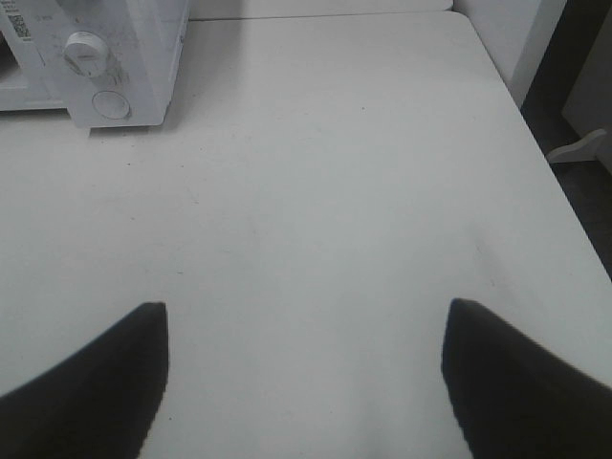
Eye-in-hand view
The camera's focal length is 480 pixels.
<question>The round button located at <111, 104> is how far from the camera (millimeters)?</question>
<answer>493 mm</answer>
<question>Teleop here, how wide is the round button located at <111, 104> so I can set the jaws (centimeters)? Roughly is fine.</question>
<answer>4 cm</answer>
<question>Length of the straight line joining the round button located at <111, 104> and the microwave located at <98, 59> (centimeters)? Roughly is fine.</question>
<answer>6 cm</answer>
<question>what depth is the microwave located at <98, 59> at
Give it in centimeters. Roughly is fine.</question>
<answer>44 cm</answer>
